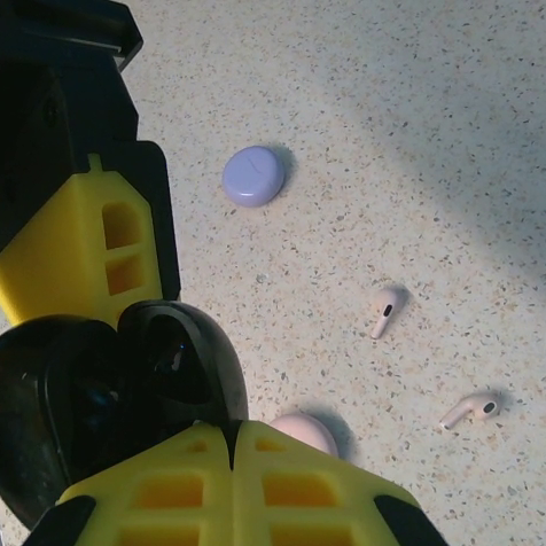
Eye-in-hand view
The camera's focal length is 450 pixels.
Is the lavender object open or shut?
It looks shut.
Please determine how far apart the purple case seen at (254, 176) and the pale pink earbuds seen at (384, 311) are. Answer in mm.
approx 139 mm
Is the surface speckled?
Yes, with small flecks.
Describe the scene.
A gripper with yellow fingers and black parts reaches over a pale speckled surface. Two light-coloured wireless earbuds lie apart on the right, and a rounded lavender object sits near the top. A pale pink rounded object is partly hidden behind the yellow fingers at the bottom.
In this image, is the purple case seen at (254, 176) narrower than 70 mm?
Yep
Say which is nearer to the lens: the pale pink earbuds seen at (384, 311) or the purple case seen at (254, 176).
It's the pale pink earbuds.
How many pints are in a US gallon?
Eight pints.
